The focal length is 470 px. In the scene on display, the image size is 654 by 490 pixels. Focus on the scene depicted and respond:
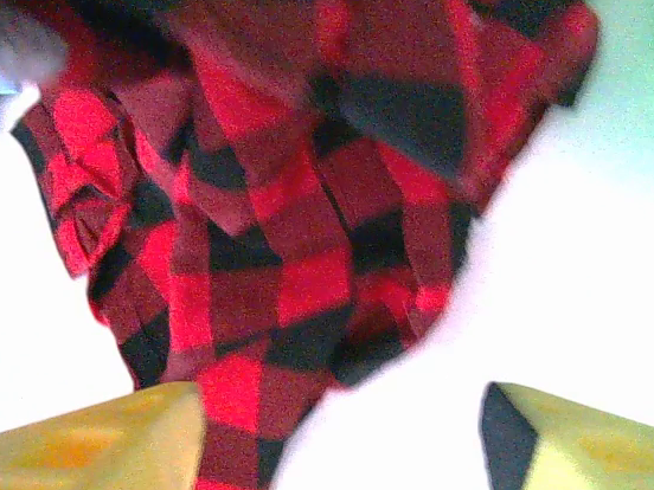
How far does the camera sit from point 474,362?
0.236 m

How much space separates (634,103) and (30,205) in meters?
0.369

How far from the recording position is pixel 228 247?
0.246 meters

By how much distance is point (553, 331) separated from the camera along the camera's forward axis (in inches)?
8.84

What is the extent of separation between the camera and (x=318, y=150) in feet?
0.751

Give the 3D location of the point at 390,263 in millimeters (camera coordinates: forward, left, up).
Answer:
(228, -31, -9)

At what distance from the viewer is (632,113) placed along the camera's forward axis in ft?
0.706

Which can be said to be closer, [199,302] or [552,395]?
[552,395]

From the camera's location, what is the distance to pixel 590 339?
22.0cm

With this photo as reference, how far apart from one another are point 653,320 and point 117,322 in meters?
0.298

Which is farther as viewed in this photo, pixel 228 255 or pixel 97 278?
pixel 97 278

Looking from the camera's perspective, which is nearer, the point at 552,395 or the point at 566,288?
the point at 552,395

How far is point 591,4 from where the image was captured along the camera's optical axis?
0.723 ft

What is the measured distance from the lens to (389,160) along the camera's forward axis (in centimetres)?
22.2

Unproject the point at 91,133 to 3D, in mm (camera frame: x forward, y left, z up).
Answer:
(282, 142, 68)

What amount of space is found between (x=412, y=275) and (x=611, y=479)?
16.5 centimetres

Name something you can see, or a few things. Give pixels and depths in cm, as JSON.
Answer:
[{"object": "flannel hem", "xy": [281, 276], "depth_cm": 24.0}]

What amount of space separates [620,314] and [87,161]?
30.6 cm
